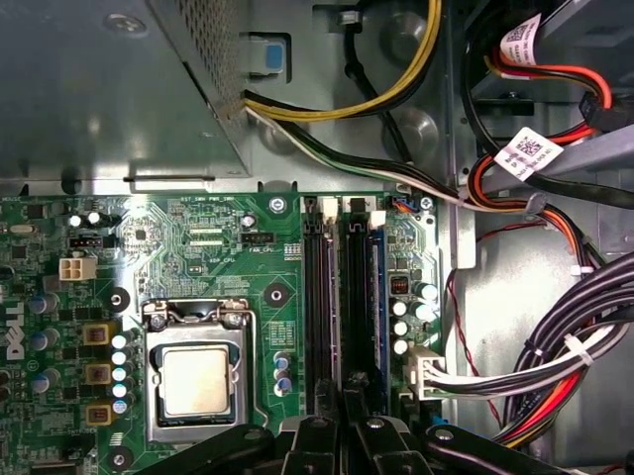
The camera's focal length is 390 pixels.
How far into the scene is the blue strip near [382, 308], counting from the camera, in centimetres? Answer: 16.7 centimetres
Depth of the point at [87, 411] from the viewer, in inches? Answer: 6.9 inches
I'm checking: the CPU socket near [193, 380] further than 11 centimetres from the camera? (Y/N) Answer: Y
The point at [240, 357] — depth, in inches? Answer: 7.2 inches
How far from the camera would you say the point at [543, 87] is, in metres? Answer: 0.186 metres
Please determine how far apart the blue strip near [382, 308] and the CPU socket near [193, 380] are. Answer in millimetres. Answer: 93 millimetres
